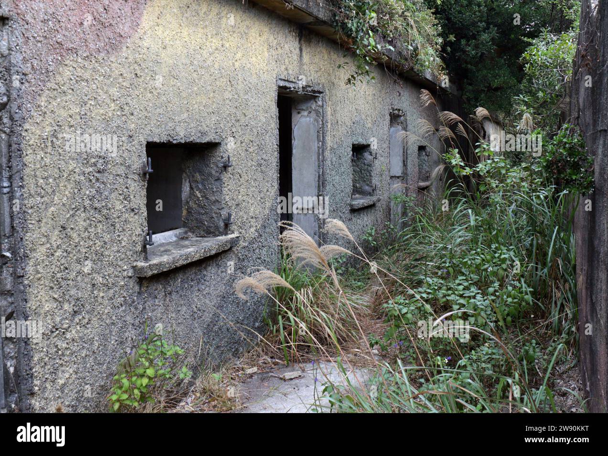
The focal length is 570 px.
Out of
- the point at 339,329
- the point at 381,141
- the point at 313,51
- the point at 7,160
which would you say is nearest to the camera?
the point at 7,160

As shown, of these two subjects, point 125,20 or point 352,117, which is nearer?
point 125,20

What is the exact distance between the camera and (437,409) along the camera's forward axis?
9.38 ft

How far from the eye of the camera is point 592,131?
2.73 metres

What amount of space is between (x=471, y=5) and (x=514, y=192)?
6300 mm

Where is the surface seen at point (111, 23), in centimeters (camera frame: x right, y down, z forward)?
(-93, -99, 275)

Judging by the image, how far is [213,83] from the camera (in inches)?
144

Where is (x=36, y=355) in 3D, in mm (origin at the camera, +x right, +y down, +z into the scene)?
(-1103, 526, 2341)

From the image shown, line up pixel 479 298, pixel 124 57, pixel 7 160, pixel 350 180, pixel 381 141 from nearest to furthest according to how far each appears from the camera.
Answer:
pixel 7 160
pixel 124 57
pixel 479 298
pixel 350 180
pixel 381 141

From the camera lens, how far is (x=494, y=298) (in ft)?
11.9

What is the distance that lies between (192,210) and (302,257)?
69.8 inches

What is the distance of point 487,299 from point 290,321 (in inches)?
57.8

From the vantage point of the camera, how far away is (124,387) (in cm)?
277

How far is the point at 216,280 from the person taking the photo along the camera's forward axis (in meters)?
3.83

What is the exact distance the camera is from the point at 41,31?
7.69 ft

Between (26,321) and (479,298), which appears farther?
(479,298)

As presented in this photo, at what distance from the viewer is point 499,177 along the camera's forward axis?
5.50 meters

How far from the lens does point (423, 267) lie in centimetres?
512

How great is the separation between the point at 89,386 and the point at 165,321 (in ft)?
2.23

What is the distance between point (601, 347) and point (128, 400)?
2.17 metres

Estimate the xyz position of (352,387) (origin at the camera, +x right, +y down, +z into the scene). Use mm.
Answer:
(232, 767, 2741)
